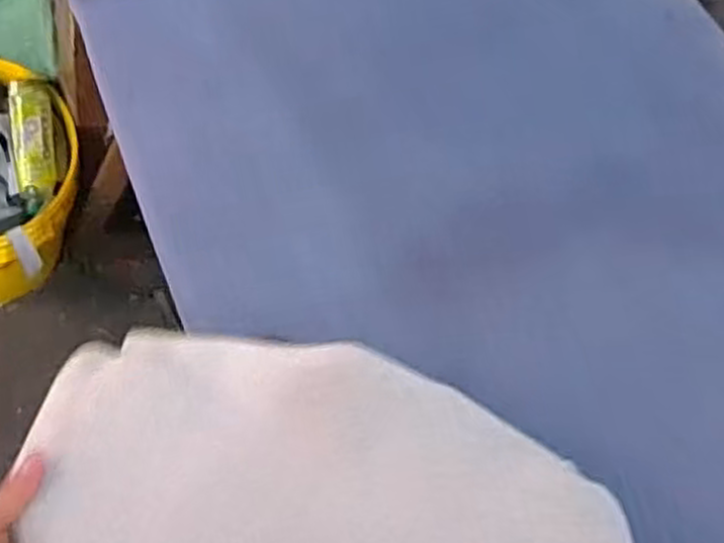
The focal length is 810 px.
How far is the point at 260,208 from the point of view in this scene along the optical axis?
0.84 meters

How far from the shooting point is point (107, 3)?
816 millimetres

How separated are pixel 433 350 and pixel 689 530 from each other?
28.7cm

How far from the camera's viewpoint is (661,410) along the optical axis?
0.89 metres

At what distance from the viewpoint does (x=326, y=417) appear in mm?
648

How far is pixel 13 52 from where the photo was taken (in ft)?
3.76

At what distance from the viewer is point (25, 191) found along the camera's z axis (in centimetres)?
114.7

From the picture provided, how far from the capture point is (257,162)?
0.85 meters

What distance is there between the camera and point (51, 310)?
146.4 cm

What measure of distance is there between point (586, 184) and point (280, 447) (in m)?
0.48

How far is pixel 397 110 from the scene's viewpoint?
0.90 meters

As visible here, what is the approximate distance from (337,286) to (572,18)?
0.45 m

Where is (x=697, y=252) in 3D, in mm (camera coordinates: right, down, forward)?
(338, -27, 933)

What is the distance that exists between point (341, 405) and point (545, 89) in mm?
478

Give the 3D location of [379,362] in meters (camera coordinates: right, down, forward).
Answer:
(0.008, 0.071, 0.688)

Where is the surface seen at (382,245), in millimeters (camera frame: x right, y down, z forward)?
(15, -30, 861)
